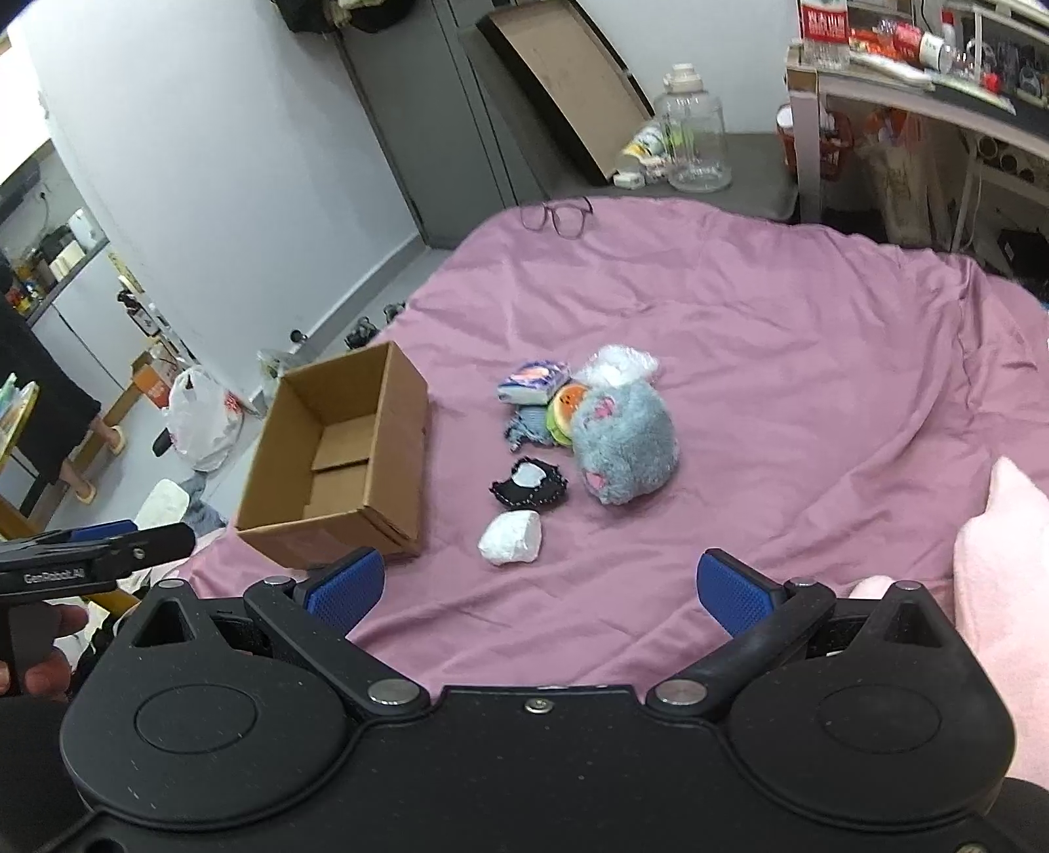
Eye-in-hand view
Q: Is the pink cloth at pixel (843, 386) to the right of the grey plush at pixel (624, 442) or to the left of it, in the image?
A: right
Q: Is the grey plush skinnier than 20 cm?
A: Yes
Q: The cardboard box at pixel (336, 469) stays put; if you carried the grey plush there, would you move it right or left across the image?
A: left
